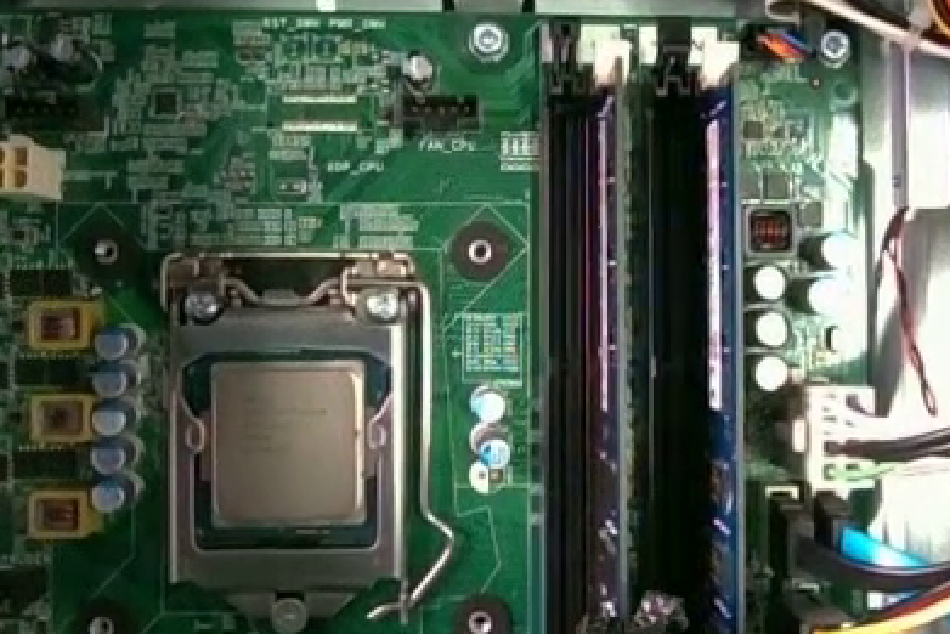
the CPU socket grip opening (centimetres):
4.9
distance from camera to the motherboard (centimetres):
19.4
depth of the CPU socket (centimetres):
18.8
